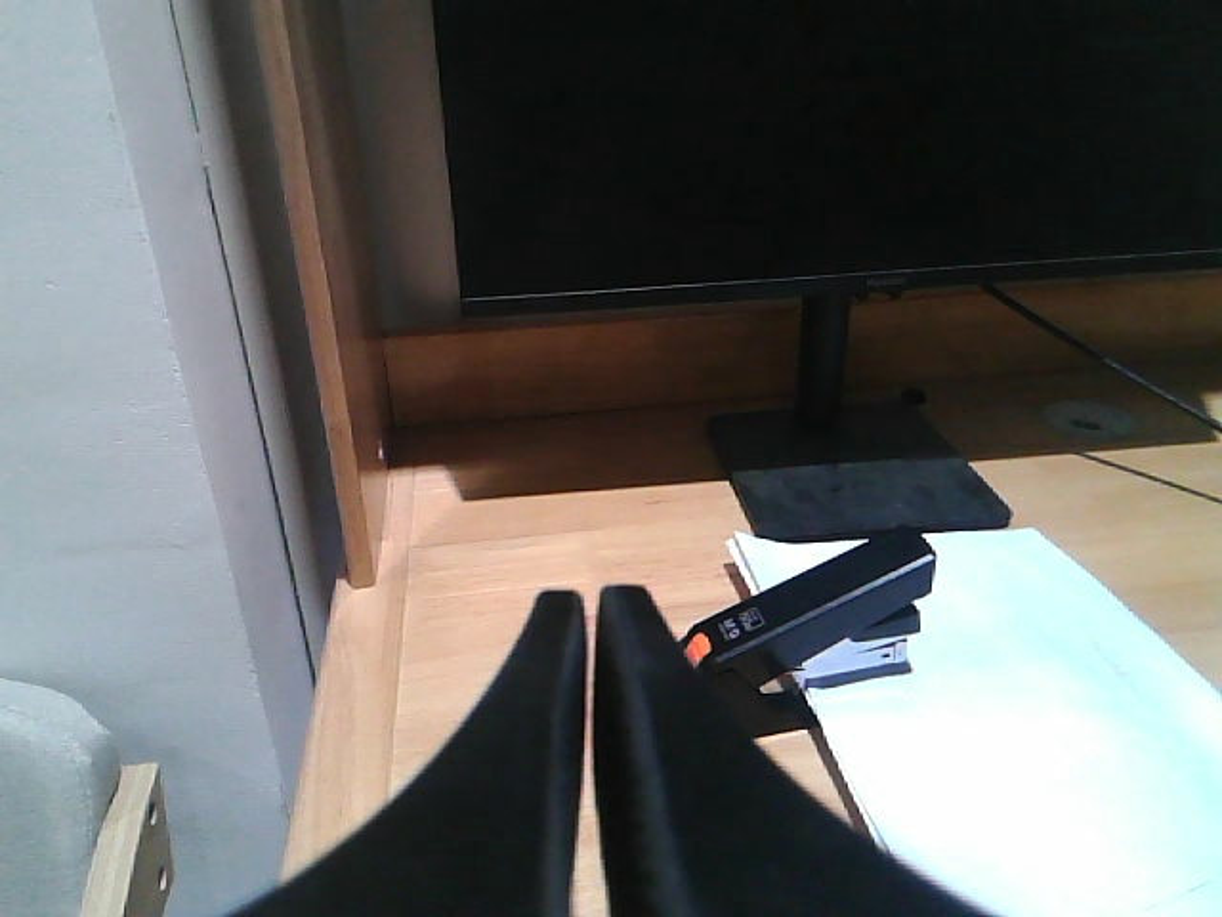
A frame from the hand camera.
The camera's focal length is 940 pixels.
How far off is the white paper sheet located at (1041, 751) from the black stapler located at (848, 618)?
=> 106 millimeters
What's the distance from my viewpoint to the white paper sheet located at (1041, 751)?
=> 446 millimeters
